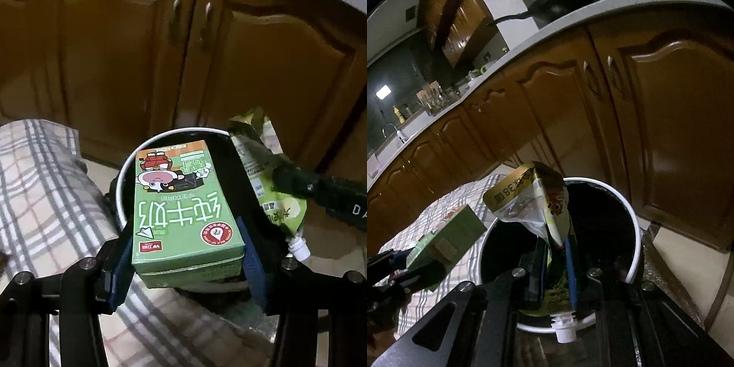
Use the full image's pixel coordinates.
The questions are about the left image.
1. How far should the jaws open to grab the green rectangular milk carton at pixel column 183, row 203?
4.3 cm
